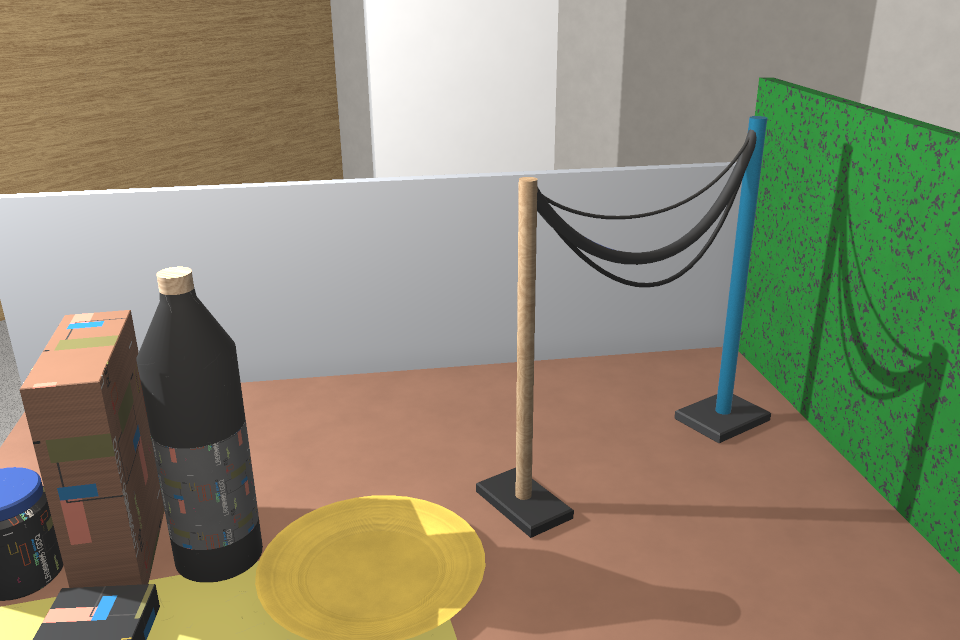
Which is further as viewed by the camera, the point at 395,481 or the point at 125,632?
the point at 395,481

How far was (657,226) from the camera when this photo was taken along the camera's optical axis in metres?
1.242

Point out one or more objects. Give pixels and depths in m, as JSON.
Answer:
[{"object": "box", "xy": [96, 450], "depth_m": 0.754}]

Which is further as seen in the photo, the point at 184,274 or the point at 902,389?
the point at 902,389

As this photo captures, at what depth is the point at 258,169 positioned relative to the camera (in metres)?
4.240

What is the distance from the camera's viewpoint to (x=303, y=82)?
4.330 metres

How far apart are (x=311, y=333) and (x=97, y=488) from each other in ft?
1.601

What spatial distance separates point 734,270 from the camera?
104.0 cm

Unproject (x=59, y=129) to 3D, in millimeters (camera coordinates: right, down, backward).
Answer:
(-1684, -763, -3423)

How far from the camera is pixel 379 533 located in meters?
0.909

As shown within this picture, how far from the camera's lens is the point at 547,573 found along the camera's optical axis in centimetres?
85.7

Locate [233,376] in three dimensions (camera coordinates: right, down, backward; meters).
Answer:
(-0.229, 0.053, -0.795)

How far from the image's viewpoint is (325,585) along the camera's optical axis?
32.90 inches

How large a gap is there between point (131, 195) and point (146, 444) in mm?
381

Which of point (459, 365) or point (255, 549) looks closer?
point (255, 549)

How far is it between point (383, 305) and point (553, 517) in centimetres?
44.4

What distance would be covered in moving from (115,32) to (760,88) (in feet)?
10.187

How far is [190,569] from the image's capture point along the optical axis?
33.22 inches
